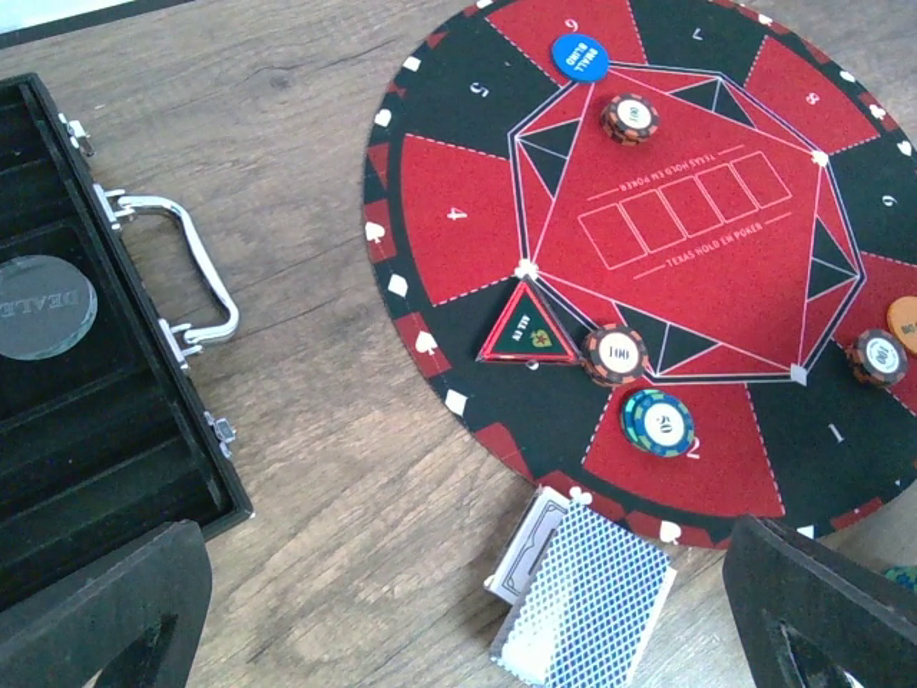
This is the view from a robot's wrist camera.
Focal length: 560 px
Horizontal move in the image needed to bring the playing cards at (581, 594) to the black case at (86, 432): left.
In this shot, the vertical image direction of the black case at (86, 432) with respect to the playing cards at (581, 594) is up.
